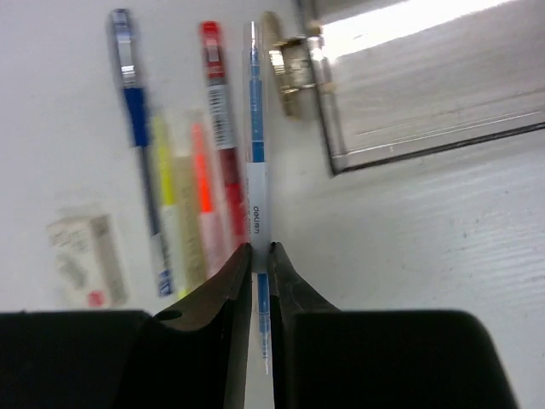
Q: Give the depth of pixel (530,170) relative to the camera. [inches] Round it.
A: 6 inches.
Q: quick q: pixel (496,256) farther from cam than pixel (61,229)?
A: No.
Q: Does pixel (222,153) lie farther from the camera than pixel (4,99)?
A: No.
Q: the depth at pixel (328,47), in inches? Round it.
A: 6 inches.
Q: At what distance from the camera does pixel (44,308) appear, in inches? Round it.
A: 9 inches.
